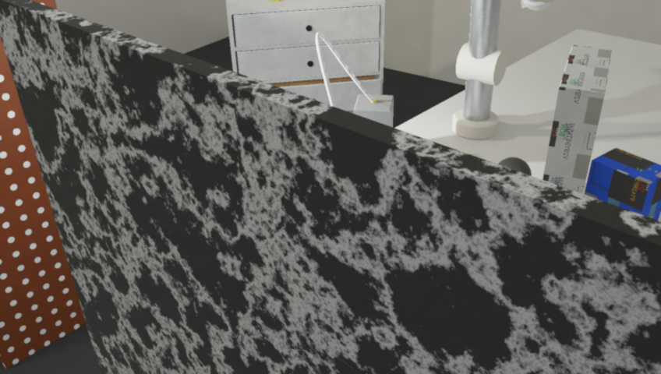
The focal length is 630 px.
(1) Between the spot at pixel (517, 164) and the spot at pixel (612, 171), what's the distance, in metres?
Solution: around 0.22m
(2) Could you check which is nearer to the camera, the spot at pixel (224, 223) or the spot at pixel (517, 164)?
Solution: the spot at pixel (224, 223)
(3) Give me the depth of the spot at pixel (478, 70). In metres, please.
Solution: around 1.26m
